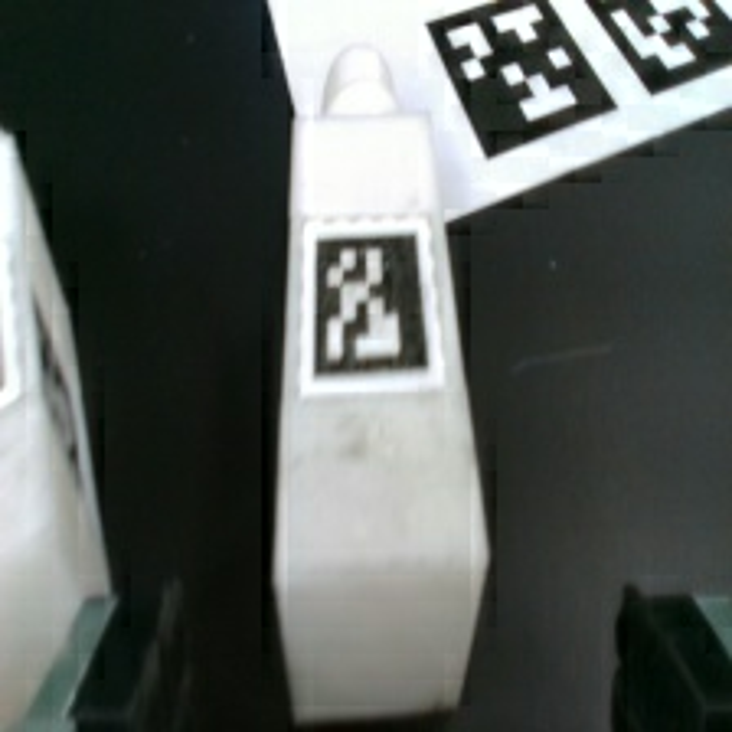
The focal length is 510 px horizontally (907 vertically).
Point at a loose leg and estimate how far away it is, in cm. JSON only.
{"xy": [377, 393], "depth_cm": 8.3}
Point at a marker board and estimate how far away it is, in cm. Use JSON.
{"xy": [557, 73], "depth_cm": 17.2}
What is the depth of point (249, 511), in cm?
10.8
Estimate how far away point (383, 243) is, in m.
0.097
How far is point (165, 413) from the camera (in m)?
0.117
